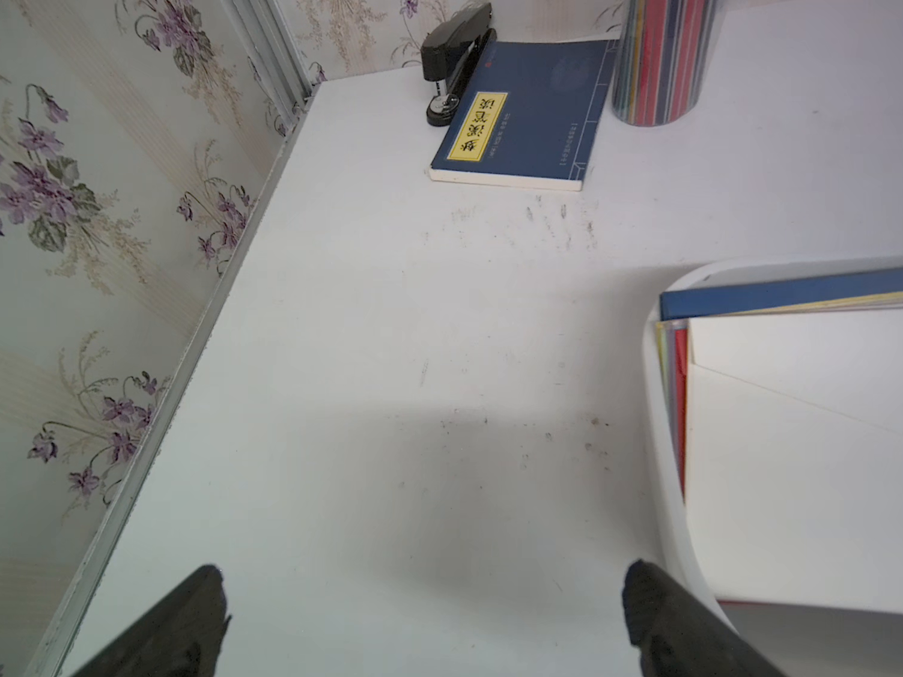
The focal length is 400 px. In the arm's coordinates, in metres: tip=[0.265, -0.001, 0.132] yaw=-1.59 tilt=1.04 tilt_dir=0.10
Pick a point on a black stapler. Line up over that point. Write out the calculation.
Black stapler: at (454, 43)
Going straight down, the gripper lands at: (486, 605)
Gap right in the picture ≈ 0.007 m (measured in the arm's xy plane; from this camera angle, the point appears left of the landing spot)
Gap up in the picture ≈ 0.404 m
Picture right, in the arm's axes = (cos(yaw), sin(yaw)) = (cos(-1.59), sin(-1.59)) = (-0.019, -1.000)
Picture up, in the arm's axes = (-sin(yaw), cos(yaw)) = (1.000, -0.019)
Move = gap right · picture right + gap up · picture up = 0.007 · (-0.019, -1.000) + 0.404 · (1.000, -0.019) = (0.404, -0.015) m
New position = tip + move = (0.265, -0.001) + (0.404, -0.015) = (0.669, -0.016) m
Length of the move = √(0.404² + (-0.015)²) = 0.404 m
Lined up already (within 0.02 m)? 0.404 ≥ 0.02, so no
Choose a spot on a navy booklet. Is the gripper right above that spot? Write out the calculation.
Navy booklet: at (522, 131)
Going straight down, the gripper lands at: (486, 605)
Gap right in the picture ≈ 0.057 m
Gap up in the picture ≈ 0.331 m
Picture right, in the arm's axes = (cos(yaw), sin(yaw)) = (cos(-1.59), sin(-1.59)) = (-0.019, -1.000)
Picture up, in the arm's axes = (-sin(yaw), cos(yaw)) = (1.000, -0.019)
Move = gap right · picture right + gap up · picture up = 0.057 · (-0.019, -1.000) + 0.331 · (1.000, -0.019) = (0.330, -0.063) m
New position = tip + move = (0.265, -0.001) + (0.330, -0.063) = (0.595, -0.064) m
Length of the move = √(0.330² + (-0.063)²) = 0.336 m
Lined up (within 0.02 m)? 0.336 ≥ 0.02, so no
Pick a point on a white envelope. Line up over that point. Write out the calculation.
White envelope: at (846, 416)
Going straight down, the gripper lands at: (486, 605)
Gap right in the picture ≈ 0.140 m
Gap up in the picture ≈ 0.051 m
Picture right, in the arm's axes = (cos(yaw), sin(yaw)) = (cos(-1.59), sin(-1.59)) = (-0.019, -1.000)
Picture up, in the arm's axes = (-sin(yaw), cos(yaw)) = (1.000, -0.019)
Move = gap right · picture right + gap up · picture up = 0.140 · (-0.019, -1.000) + 0.051 · (1.000, -0.019) = (0.048, -0.141) m
New position = tip + move = (0.265, -0.001) + (0.048, -0.141) = (0.313, -0.142) m
Length of the move = √(0.048² + (-0.141)²) = 0.149 m
Lined up already (within 0.02 m)? 0.149 ≥ 0.02, so no
